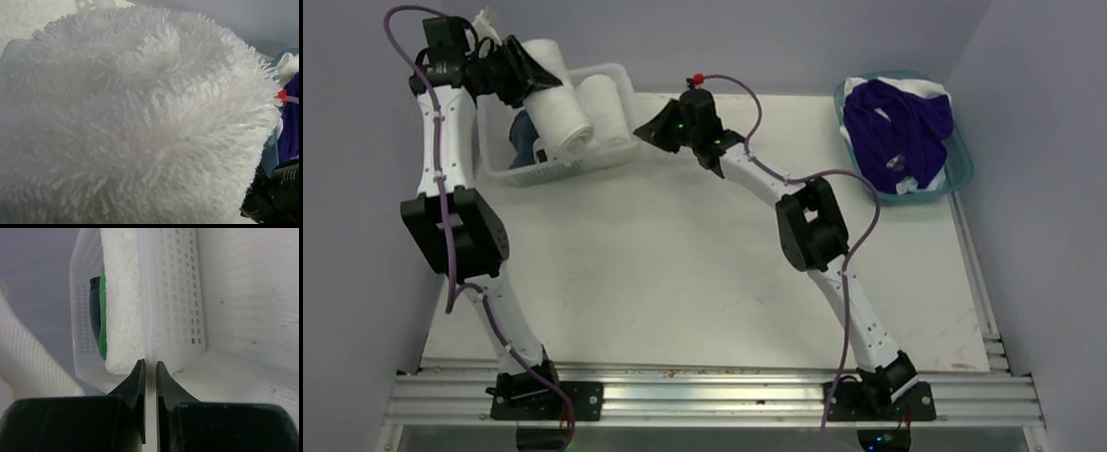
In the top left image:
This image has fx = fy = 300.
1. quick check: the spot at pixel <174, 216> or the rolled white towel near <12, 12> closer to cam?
The spot at pixel <174, 216>
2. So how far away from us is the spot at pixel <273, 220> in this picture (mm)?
Approximately 364 mm
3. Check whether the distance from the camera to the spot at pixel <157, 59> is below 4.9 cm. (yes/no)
No
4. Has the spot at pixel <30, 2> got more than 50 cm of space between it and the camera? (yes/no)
No
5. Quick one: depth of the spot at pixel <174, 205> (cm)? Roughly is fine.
Approximately 7 cm
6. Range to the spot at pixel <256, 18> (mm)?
Approximately 601 mm
